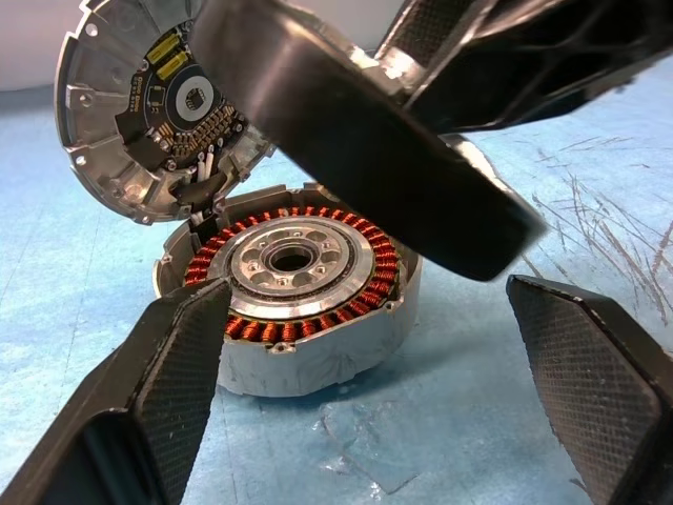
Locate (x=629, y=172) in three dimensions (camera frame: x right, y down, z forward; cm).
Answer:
(18.6, -5.5, 25.7)

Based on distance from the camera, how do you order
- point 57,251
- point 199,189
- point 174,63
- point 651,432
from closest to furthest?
1. point 651,432
2. point 174,63
3. point 199,189
4. point 57,251

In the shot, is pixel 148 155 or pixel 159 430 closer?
pixel 159 430

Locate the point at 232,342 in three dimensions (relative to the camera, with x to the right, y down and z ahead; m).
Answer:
(-0.032, 0.026, 0.130)

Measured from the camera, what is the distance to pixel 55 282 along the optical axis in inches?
8.31

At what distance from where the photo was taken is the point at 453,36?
6.5 centimetres

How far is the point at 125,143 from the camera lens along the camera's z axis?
13.2 cm

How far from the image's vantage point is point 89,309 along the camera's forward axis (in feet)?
0.633

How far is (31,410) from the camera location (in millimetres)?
151

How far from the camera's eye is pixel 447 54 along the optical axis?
0.064 metres

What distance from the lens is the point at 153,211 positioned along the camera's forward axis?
0.155 meters

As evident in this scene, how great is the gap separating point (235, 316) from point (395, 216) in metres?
0.092

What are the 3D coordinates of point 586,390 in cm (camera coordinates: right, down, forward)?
(4.4, 2.3, 7.2)

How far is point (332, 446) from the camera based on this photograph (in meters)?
0.134

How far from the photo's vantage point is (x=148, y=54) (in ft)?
0.401

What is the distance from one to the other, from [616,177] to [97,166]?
279mm

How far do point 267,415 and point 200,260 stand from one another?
0.218 ft

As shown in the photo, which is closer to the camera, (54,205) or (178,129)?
(178,129)

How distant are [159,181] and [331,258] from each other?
7.0 centimetres

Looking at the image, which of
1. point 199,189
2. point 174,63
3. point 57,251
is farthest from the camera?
point 57,251

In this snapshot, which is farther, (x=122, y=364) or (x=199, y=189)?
(x=199, y=189)

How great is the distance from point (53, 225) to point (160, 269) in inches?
5.96

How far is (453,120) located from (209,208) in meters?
0.129
